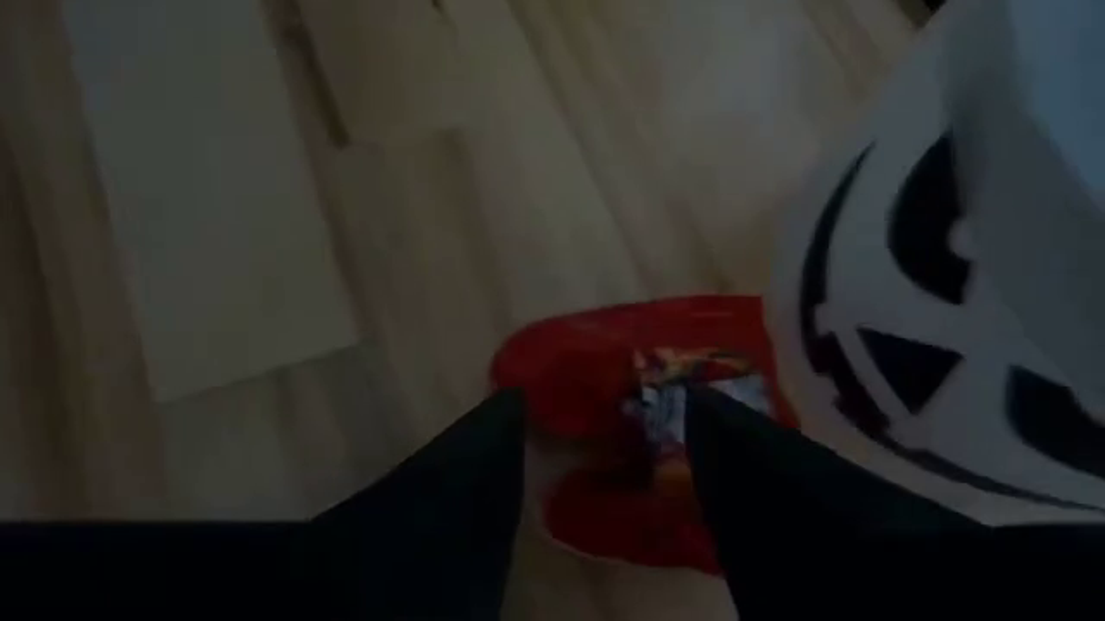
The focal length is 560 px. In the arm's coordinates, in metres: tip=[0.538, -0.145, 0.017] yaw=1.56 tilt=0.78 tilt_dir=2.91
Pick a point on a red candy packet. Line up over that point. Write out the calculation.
Red candy packet: at (648, 423)
Spot straight below the gripper: (601, 417)
Gap right in the image ≈ 0.009 m
Gap up in the image ≈ -0.001 m
Image right, in the arm's axes = (cos(yaw), sin(yaw)) = (cos(1.56), sin(1.56)) = (0.011, 1.000)
Image up, in the arm's axes = (-sin(yaw), cos(yaw)) = (-1.000, 0.011)
Move = gap right × image right + gap up × image up = 0.009 × (0.011, 1.000) + (-0.001) × (-1.000, 0.011) = (0.001, 0.009) m
New position = tip + move = (0.538, -0.145) + (0.001, 0.009) = (0.539, -0.136) m
Distance to move = √(0.001² + 0.009²) = 0.009 m
Lined up before the move (within 0.02 m)? 0.009 < 0.02, so yes
